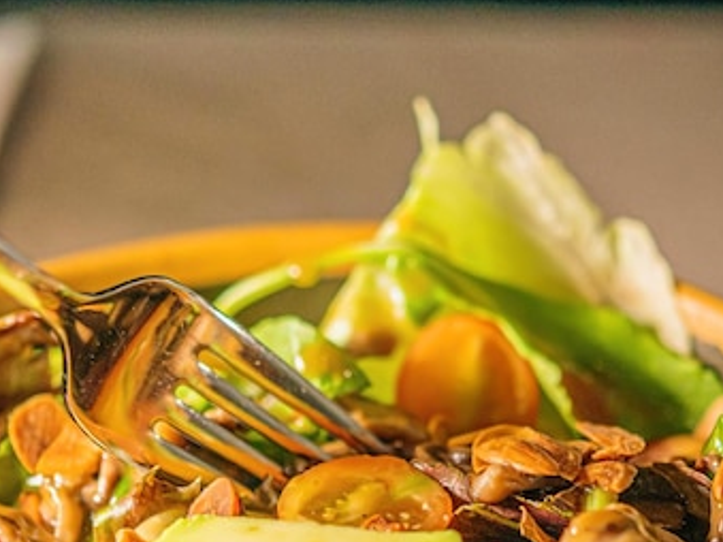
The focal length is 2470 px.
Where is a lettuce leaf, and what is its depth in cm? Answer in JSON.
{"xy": [529, 225], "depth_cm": 47.0}
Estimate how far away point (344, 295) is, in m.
0.457
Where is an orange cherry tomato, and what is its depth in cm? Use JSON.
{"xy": [367, 493], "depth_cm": 39.9}
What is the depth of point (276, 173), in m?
0.620
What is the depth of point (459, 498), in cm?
40.2
